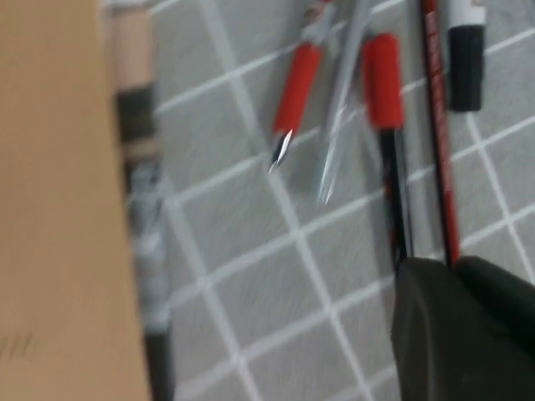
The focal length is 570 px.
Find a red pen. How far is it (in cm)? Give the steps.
Position in the image: (322, 8)
Opposite edges: (294, 52), (319, 59)
Apparent size = sqrt((319 - 294)^2 + (59 - 52)^2) = 26 px
Physical size: about 1.2 cm
Depth = focal length * physical size / apparent size = 570 * 1.2 / 26 = 26.3 cm
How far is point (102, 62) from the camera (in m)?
0.241
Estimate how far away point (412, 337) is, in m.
0.106
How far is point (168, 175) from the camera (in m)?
0.258
